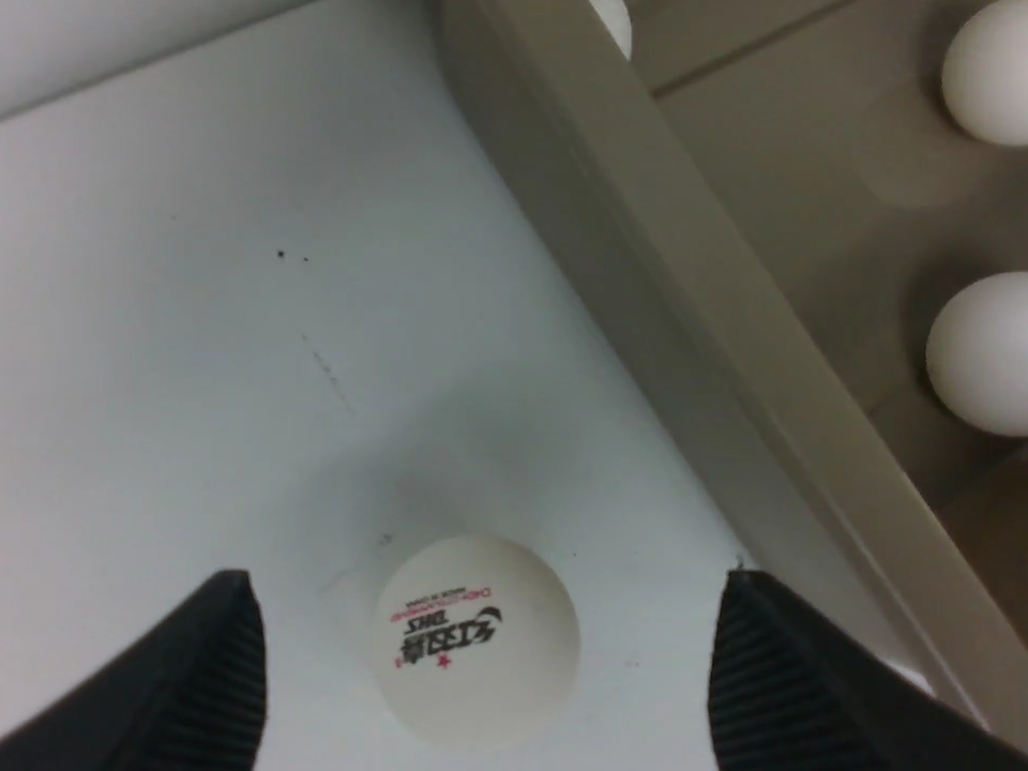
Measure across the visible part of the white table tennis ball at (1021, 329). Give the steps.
Actual size ≈ 3.9 cm
Endpoints: (1021, 272), (1021, 436)
Size in the image = 436 − 272 = 164 px
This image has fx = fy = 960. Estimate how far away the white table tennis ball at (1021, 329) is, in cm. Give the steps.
Distance = focal length × actual size ÷ size in the image = 960 × 3.9 ÷ 164 = 22.8 cm
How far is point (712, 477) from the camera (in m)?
0.229
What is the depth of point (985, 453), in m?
0.253
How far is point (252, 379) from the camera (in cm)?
21.3
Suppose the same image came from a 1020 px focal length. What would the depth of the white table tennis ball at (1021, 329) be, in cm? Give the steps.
Distance = focal length × actual size ÷ size in the image = 1020 × 3.9 ÷ 164 = 24.3 cm
